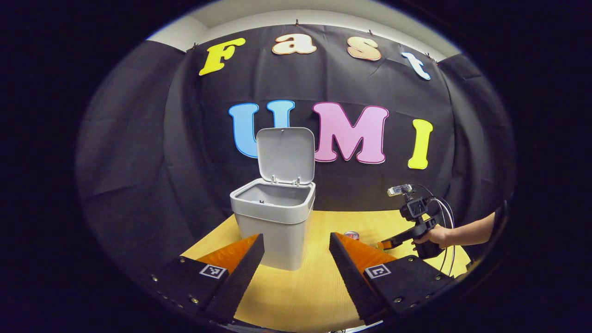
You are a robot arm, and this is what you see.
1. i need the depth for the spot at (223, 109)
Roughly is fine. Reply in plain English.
The estimated depth of the spot at (223, 109) from the camera is 66 cm.
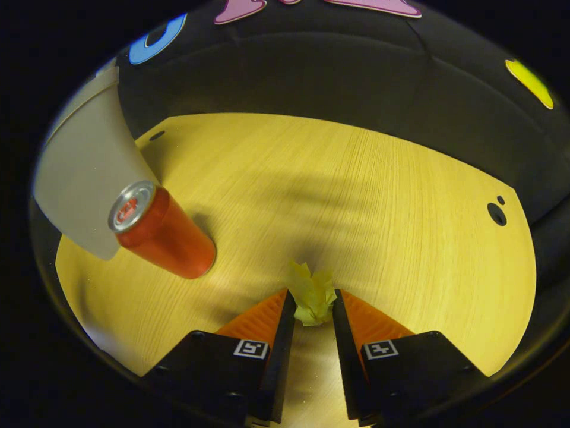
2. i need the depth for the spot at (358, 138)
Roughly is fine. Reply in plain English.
The estimated depth of the spot at (358, 138) from the camera is 30 cm.
